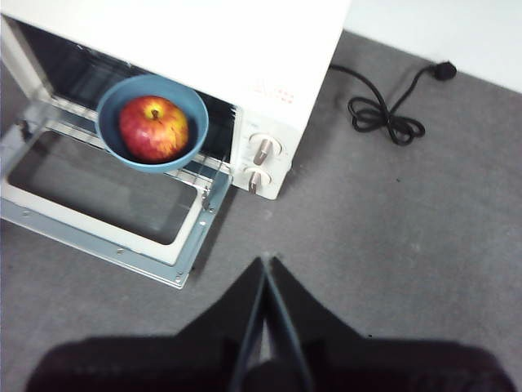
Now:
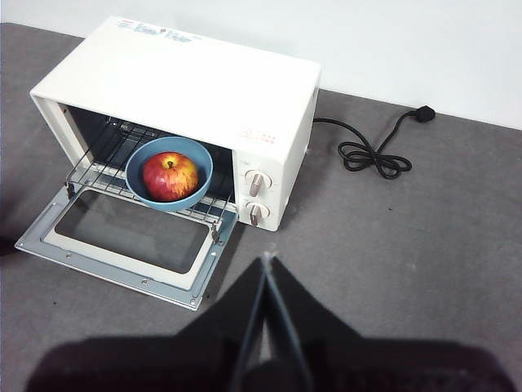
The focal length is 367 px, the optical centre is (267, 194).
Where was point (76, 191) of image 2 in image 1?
[32, 132]
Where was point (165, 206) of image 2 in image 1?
[148, 168]
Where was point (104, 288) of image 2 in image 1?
[70, 253]
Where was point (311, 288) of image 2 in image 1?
[308, 265]
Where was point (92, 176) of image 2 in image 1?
[53, 113]
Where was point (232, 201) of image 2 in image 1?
[227, 161]
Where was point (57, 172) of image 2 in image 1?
[8, 103]
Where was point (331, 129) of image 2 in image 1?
[340, 78]
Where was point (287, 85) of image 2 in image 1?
[310, 24]
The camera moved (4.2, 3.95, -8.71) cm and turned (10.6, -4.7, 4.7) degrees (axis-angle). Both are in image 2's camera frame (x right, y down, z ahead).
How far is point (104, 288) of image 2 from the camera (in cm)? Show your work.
Same point in image 1: (70, 253)
Lens distortion: small
Corrected for the turn = (70, 253) rotated by (-10.6, 4.7, -4.7) degrees = (107, 337)
Parallax in y = 337 - 288 = 49 px
Pixels from centre = 337 - 194 = 143 px
Depth = (focal length · move down - pixels from centre · move ahead) / parallax = (367 · 3.95 - 143 · (-8.71)) / 49 = (1449.65 - (-1245.53)) / 49 = 2695.18 / 49 = 55.0 cm
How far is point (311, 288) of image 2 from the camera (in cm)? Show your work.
Same point in image 1: (308, 265)
Lens distortion: small
Corrected for the turn = (308, 265) rotated by (-10.6, 4.7, -4.7) degrees = (351, 335)
Parallax in y = 335 - 288 = 47 px
Pixels from centre = 335 - 194 = 141 px
Depth = (focal length · move down - pixels from centre · move ahead) / parallax = (367 · 3.95 - 141 · (-8.71)) / 47 = (1449.65 - (-1228.11)) / 47 = 2677.76 / 47 = 57.0 cm
